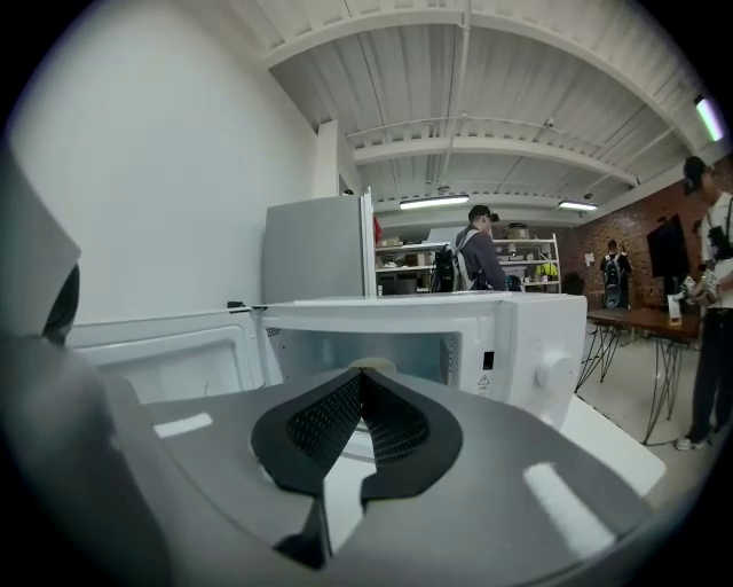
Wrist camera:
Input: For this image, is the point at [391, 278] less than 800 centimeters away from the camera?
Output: Yes.
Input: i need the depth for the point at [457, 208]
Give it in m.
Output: 3.235 meters.
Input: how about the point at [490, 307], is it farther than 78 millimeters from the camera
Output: Yes.
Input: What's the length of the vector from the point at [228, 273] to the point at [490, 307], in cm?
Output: 91.7 centimeters.
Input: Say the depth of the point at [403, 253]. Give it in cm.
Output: 345.4 centimeters.
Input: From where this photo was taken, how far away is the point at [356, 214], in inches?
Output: 28.7 inches.
